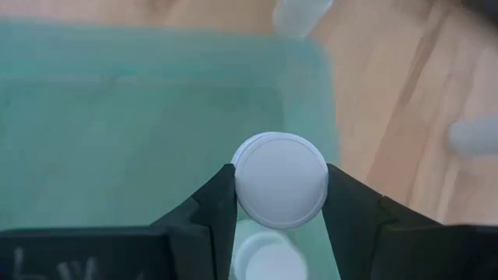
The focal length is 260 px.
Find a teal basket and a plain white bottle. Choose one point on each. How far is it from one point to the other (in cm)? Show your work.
Teal basket: at (135, 104), depth ≈ 20.7 cm
Plain white bottle: at (298, 14), depth ≈ 20.7 cm
Offset across the image ≈ 15.2 cm
Depth offset = 20.7 - 20.7 = 0.0 cm
Distance = sqrt(offset across the image^2 + depth offset^2) = sqrt(15.2^2 + 0.0^2) = 15.2 cm
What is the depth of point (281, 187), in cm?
9.6
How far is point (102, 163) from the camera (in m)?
0.195
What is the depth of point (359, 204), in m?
0.072
